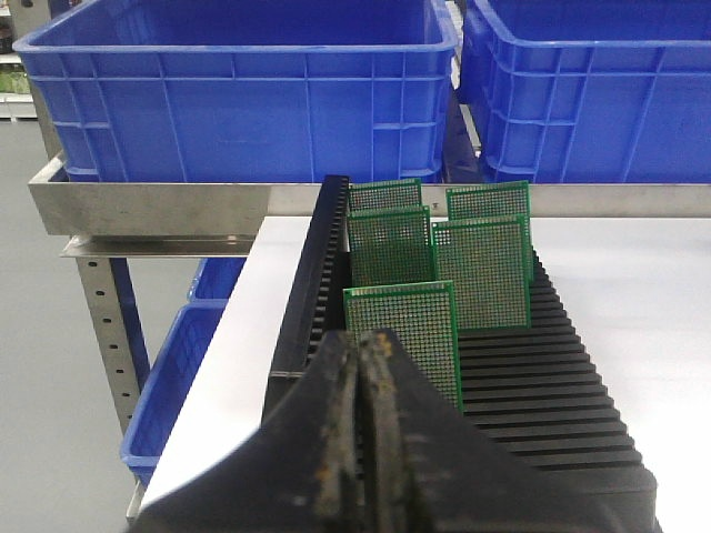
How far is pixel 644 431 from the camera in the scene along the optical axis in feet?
1.076

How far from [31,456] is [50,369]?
0.291 metres

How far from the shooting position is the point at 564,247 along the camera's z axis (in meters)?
0.526

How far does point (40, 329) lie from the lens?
1.586m

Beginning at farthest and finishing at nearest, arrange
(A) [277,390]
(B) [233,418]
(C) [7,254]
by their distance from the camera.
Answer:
1. (C) [7,254]
2. (B) [233,418]
3. (A) [277,390]

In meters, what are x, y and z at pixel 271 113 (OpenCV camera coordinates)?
(-0.084, -0.130, 0.545)

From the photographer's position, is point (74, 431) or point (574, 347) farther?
point (74, 431)

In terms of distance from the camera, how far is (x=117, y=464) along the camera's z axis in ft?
3.855

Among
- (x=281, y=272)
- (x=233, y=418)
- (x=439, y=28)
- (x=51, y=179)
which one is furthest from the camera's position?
(x=51, y=179)

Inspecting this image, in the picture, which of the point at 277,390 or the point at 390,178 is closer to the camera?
the point at 277,390

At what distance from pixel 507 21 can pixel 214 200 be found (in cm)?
48.2

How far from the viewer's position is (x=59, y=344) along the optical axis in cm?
152.5

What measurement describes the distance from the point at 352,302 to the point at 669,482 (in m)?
0.197

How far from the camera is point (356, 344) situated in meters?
0.108

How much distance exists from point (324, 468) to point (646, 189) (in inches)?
23.62

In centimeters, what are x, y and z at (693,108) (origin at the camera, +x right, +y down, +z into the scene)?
(32.4, -13.1, 53.2)

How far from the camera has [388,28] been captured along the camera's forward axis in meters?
0.783

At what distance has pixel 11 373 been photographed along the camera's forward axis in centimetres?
142.7

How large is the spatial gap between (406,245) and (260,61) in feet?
0.805

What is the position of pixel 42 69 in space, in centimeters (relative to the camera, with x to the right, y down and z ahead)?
(-29.7, -16.6, 52.4)

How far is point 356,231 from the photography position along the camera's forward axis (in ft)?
1.282

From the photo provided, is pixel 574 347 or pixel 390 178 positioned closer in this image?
pixel 574 347

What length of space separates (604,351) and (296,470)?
14.96 inches
